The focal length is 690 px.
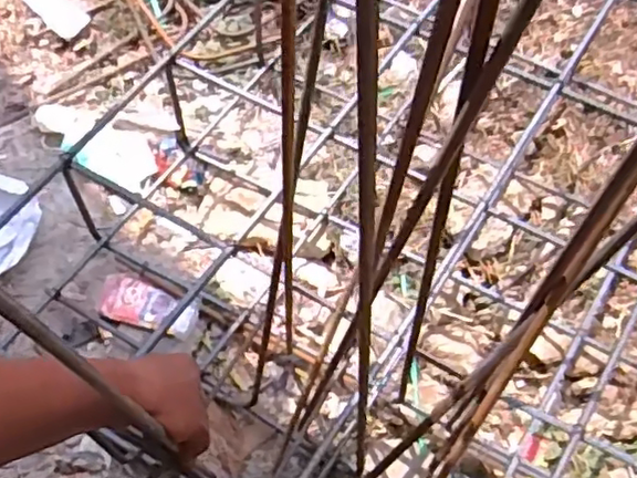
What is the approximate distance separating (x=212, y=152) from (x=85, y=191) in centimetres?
18.2

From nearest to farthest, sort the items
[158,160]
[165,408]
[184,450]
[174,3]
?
[165,408]
[184,450]
[158,160]
[174,3]

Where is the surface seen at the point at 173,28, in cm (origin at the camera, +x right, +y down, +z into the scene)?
(-22.0, -31.8, 104.8)

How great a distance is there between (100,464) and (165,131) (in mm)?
447

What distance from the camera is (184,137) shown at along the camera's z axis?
94.9cm

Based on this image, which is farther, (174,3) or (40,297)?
(174,3)

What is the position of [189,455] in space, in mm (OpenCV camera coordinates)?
(-108, 181, 578)

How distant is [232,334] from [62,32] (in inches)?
21.69

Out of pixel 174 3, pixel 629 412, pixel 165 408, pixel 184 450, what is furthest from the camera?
pixel 174 3

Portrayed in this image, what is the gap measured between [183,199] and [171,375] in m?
0.46

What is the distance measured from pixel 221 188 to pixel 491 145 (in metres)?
0.40

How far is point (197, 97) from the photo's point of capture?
1020 millimetres

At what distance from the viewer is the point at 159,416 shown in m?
0.50

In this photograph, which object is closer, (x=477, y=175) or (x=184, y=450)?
(x=184, y=450)

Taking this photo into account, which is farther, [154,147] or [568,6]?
[568,6]

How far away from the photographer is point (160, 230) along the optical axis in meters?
0.93

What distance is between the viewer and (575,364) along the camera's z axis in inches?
33.56

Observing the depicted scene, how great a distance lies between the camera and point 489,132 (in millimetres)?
1028

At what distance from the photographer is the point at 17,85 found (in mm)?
1002

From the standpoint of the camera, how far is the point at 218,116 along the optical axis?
3.286ft

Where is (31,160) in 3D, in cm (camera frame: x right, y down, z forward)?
(-39.9, -10.8, 96.2)

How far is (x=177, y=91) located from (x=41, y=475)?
550 mm

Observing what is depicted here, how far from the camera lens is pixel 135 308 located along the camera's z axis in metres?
0.86
